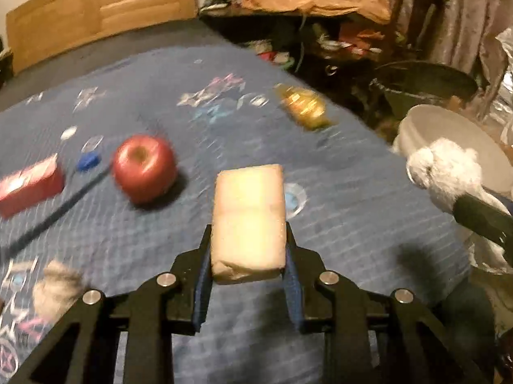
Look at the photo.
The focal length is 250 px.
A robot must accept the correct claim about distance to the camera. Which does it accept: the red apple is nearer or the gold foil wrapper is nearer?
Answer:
the red apple is nearer
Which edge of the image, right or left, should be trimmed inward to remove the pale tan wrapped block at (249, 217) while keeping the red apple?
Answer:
right
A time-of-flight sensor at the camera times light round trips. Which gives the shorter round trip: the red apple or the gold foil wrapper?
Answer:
the red apple
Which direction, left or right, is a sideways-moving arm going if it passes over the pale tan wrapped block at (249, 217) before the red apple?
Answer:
left
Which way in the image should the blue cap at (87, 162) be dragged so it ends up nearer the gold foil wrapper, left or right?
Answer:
right
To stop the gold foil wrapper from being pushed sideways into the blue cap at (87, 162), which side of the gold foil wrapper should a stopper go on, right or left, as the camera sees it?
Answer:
left
